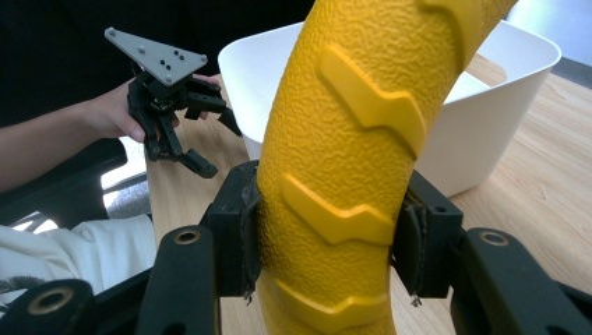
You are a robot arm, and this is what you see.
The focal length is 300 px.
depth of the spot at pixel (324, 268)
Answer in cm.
Roughly 7.4 cm from the viewpoint.
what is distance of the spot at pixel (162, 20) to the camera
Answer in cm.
Around 116.4 cm.
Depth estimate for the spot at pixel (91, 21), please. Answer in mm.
That's 1054 mm.
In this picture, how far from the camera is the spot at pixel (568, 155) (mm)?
The spot at pixel (568, 155) sits about 343 mm away.
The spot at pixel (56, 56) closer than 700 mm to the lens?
nope
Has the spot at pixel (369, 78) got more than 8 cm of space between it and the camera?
nope
